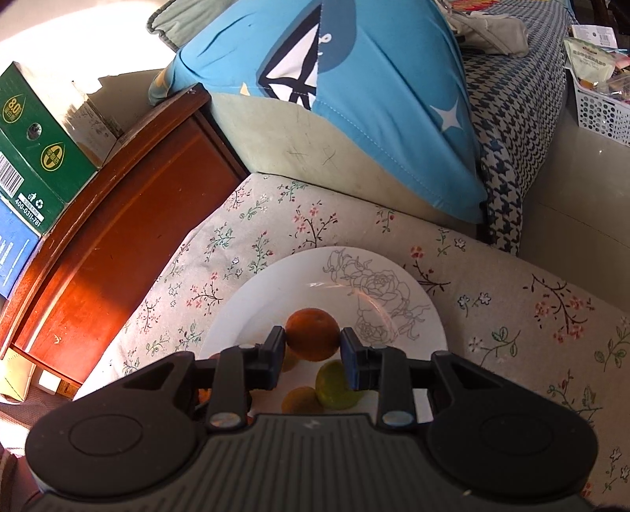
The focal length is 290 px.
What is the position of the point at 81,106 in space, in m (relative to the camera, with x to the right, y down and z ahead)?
(-0.445, -0.308, 0.374)

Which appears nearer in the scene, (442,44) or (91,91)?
(442,44)

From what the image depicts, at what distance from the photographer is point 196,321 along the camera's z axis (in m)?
0.29

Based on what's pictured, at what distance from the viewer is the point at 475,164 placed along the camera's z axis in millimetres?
194

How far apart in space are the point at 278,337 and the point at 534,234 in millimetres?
626

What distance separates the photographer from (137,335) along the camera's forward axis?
331 millimetres

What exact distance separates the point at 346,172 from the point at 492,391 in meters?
0.23

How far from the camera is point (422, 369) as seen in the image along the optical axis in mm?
85

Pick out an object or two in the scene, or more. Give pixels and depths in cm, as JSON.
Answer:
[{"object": "sofa", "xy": [299, 157], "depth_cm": 29.2}]

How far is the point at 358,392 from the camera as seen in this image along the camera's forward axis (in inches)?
6.19

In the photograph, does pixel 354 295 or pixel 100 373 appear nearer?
pixel 354 295

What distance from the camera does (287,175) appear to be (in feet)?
1.16

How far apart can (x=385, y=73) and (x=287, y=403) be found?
0.686ft

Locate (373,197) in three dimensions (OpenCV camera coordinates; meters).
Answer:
(0.057, -0.062, 0.260)

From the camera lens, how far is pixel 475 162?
19.2 centimetres

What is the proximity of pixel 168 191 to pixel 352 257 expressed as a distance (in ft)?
0.89

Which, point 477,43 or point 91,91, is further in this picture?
point 91,91

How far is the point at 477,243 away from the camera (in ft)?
0.63
